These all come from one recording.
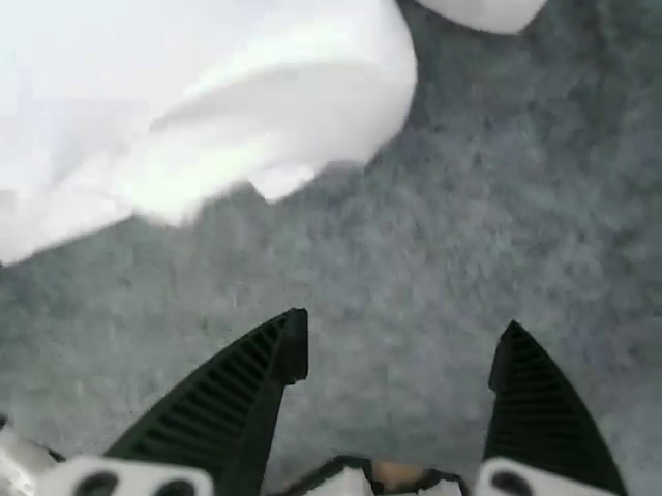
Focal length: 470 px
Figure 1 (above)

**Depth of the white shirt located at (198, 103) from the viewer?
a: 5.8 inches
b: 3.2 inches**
a: 5.8 inches

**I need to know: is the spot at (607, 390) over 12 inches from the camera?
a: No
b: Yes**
a: No

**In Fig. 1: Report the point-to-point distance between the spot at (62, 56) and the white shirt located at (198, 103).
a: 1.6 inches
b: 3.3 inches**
a: 1.6 inches

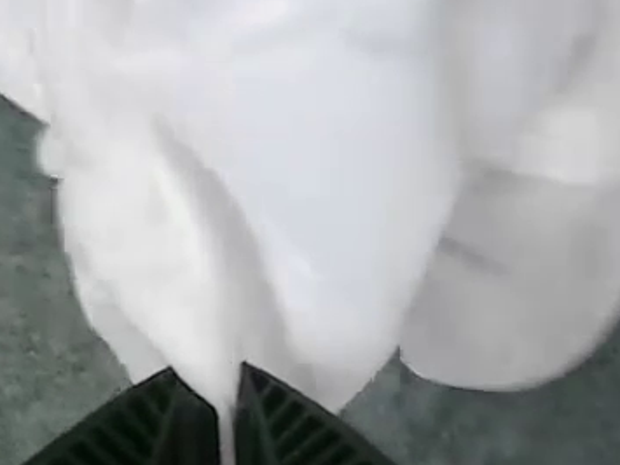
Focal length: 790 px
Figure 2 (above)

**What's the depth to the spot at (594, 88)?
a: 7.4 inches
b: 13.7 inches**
a: 7.4 inches

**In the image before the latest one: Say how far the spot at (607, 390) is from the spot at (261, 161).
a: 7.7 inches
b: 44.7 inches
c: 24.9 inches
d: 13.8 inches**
a: 7.7 inches

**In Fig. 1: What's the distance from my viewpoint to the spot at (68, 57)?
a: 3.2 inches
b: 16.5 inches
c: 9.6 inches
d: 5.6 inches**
d: 5.6 inches

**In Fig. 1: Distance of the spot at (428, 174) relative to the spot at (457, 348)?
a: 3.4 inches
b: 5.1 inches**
a: 3.4 inches

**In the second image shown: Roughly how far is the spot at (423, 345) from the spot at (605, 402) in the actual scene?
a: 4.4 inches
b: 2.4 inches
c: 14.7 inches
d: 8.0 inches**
b: 2.4 inches

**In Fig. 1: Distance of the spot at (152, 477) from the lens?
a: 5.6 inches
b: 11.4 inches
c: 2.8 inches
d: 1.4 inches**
c: 2.8 inches

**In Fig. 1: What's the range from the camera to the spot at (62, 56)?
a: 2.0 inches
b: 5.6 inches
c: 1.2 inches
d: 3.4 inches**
b: 5.6 inches

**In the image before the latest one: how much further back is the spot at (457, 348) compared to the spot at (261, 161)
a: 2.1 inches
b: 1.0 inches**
a: 2.1 inches

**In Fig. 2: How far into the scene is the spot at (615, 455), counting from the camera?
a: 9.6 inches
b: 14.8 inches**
a: 9.6 inches

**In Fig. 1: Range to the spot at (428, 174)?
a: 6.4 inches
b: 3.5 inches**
a: 6.4 inches

